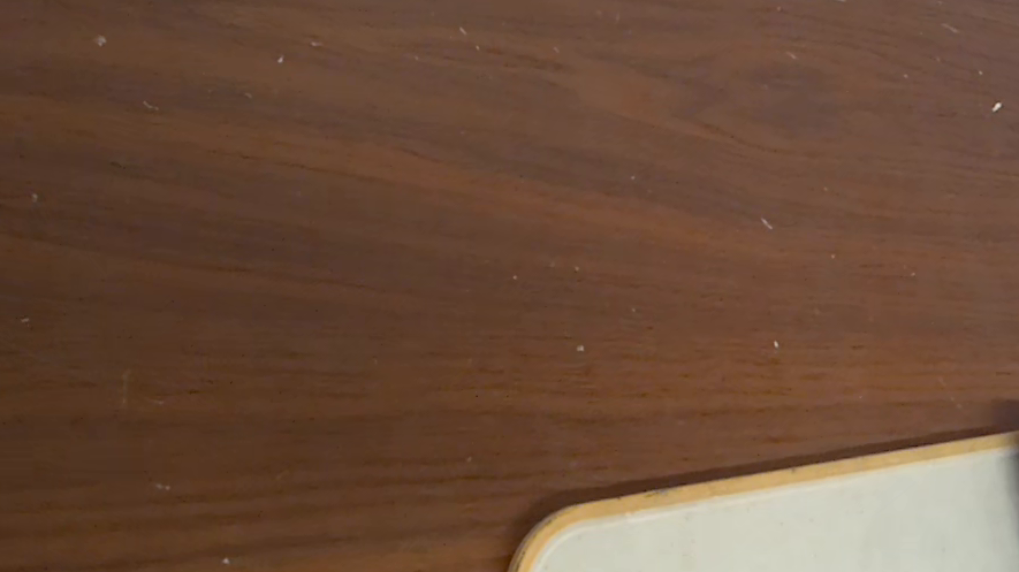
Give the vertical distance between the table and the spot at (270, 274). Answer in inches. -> About 0.0 inches
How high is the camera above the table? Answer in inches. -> About 8.7 inches
